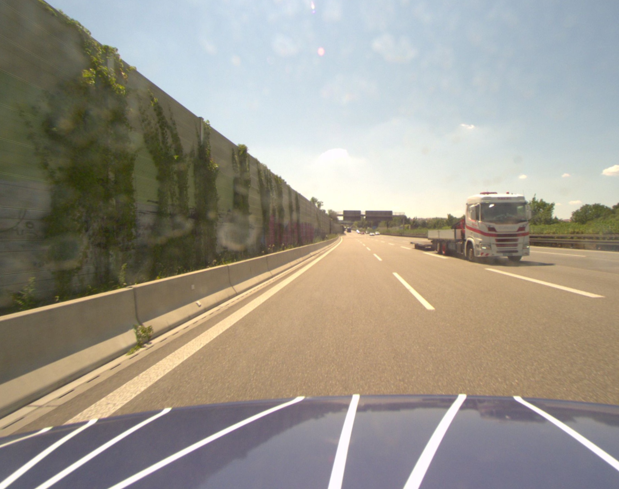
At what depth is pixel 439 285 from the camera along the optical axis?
9543 mm

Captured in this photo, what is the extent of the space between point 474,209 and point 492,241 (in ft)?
6.49

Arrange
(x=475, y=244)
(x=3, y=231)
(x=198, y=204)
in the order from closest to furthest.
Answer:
(x=3, y=231)
(x=198, y=204)
(x=475, y=244)

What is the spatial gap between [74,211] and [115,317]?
2657 mm

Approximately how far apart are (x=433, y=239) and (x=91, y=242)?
66.7 feet

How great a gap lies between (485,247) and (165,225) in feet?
49.4

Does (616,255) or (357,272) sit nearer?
(357,272)

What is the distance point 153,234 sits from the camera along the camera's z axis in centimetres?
867

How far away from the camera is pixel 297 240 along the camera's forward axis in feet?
95.0

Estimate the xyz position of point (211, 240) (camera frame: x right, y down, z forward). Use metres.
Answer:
(-3.29, -0.15, 11.62)

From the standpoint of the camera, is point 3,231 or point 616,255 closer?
point 3,231

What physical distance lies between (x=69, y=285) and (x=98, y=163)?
236cm

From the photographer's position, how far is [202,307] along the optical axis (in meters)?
7.07

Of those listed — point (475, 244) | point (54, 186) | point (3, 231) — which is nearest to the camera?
point (3, 231)

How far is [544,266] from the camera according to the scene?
42.6 ft

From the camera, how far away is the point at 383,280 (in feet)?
37.0

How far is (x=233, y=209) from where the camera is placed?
14.0m

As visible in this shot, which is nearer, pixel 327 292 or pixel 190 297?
pixel 190 297

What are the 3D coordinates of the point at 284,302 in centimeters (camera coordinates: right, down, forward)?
(-55, 146, 809)

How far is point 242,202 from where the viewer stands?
47.3 ft

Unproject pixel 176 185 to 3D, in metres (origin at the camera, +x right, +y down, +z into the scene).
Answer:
(-3.73, -1.73, 9.79)

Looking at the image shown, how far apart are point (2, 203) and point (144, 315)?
2556 mm

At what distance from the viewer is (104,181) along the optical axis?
7.17 metres
